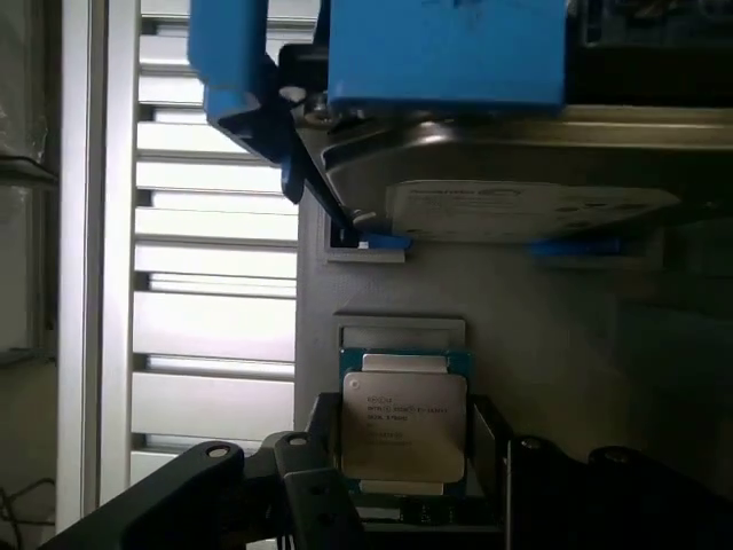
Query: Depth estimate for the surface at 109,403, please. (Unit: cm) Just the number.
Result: 22.0
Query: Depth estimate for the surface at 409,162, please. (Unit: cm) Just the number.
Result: 6.9
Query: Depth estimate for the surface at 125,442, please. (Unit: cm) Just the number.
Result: 22.0
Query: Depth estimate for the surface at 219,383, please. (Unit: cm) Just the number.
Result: 21.7
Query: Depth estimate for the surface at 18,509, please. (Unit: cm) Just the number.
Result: 111.0
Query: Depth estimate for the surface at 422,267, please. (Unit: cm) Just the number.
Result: 20.2
